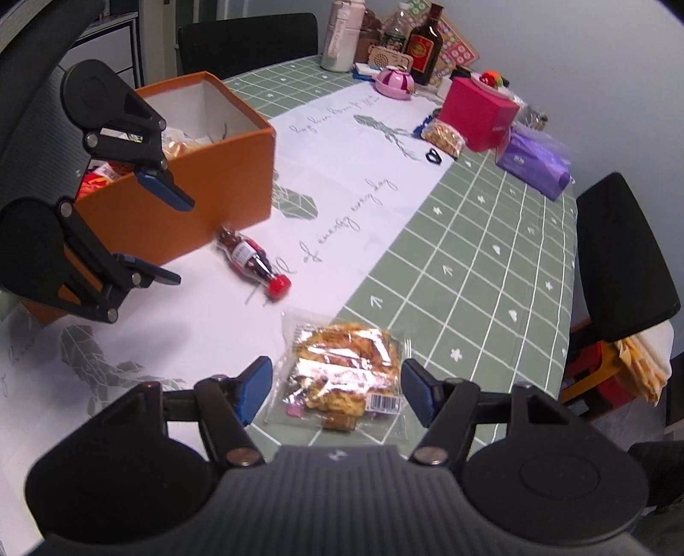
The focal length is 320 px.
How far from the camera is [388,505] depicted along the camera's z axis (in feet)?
0.14

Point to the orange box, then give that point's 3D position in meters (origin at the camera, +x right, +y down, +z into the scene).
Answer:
[205,184], at (-0.121, -0.094, 0.263)

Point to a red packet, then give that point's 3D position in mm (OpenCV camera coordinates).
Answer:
(96, 180), at (-293, -130, 289)

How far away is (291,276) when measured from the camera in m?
0.32

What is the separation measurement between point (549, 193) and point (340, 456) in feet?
2.22

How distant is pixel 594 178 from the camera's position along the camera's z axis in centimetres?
64.3

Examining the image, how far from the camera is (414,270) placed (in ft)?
1.17

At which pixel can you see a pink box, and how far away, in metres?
(477,113), 0.514 metres

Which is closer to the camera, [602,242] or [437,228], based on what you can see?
[437,228]

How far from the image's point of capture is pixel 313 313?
11.93 inches

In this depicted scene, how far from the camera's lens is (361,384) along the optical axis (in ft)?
0.80

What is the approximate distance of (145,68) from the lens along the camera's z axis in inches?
51.31

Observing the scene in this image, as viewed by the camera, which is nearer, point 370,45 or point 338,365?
point 338,365

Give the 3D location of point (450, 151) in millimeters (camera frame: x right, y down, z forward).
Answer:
(203, -247, 518)

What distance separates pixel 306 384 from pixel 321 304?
3.62 inches

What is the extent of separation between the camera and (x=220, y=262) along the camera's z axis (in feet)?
1.03

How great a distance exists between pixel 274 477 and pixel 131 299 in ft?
0.97

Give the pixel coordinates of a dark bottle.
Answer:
[423, 45]

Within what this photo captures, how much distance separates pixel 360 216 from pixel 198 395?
33.5 centimetres

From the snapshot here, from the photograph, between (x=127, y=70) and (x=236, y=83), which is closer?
(x=236, y=83)

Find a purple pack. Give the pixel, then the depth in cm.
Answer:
(535,165), 50.4 cm

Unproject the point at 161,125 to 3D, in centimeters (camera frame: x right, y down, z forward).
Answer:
(-11.1, -10.2, 16.1)
